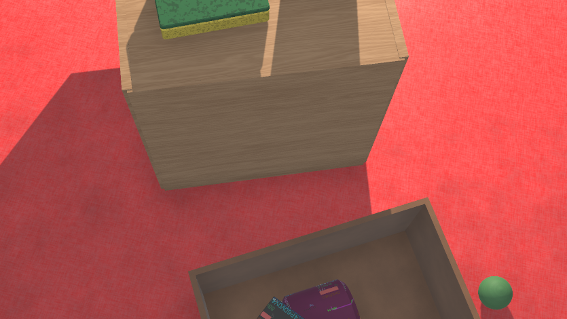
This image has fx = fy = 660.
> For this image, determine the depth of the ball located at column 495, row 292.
84.5 cm
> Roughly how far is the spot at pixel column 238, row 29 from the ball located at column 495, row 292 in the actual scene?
46.6 cm
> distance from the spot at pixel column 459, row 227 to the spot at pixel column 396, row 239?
9.0 cm
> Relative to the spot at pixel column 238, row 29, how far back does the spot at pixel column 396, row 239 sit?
22.0 cm
